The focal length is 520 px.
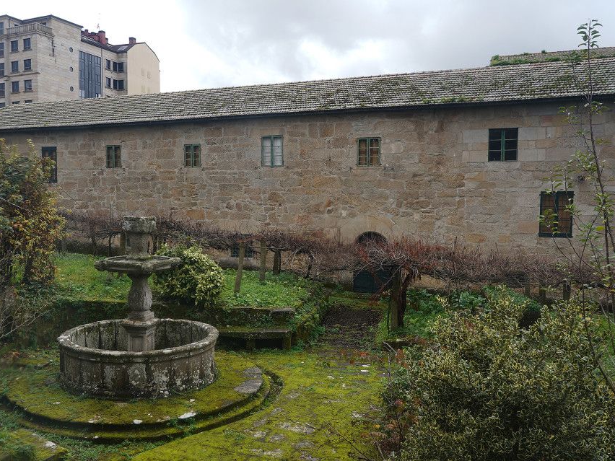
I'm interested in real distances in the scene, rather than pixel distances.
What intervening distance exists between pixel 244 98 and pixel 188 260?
8.59 metres

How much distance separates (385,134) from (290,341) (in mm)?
7568

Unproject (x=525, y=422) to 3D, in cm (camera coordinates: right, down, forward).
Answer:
(152, 135, 378)

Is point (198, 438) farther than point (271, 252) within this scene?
No

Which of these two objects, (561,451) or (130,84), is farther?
(130,84)

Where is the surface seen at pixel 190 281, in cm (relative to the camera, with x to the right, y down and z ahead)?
(-229, 101, 999)

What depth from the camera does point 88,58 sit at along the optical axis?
45.3 metres

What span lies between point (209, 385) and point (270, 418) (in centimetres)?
116

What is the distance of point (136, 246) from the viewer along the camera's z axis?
23.8 feet

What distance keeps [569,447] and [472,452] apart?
2.02 ft

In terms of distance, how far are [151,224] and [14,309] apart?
122 inches

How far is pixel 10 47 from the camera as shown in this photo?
41866mm

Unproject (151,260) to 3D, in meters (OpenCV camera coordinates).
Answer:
(-2.25, 0.43, 7.26)

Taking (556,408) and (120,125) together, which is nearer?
(556,408)

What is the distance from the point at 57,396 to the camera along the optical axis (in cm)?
662

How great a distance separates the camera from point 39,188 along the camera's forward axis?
33.1ft

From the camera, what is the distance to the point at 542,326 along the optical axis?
441 cm

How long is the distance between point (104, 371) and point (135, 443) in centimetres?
125

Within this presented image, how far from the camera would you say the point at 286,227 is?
16.1 m

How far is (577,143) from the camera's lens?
13.8m

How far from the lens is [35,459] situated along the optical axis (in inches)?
184

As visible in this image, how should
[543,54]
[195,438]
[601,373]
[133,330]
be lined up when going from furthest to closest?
[543,54] > [133,330] > [195,438] > [601,373]

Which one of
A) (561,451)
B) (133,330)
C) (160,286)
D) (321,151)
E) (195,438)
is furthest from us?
(321,151)
